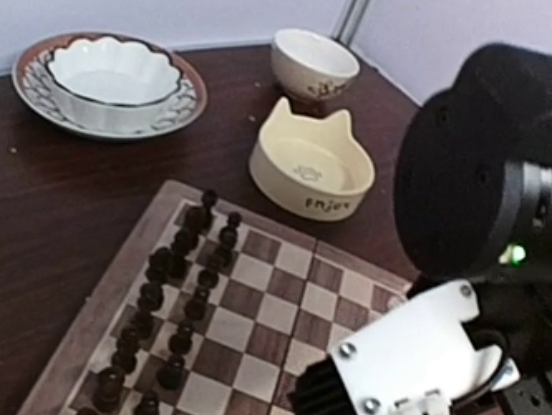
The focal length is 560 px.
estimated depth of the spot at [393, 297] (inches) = 18.4
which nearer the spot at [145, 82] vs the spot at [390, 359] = spot at [390, 359]
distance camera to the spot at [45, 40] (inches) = 22.0
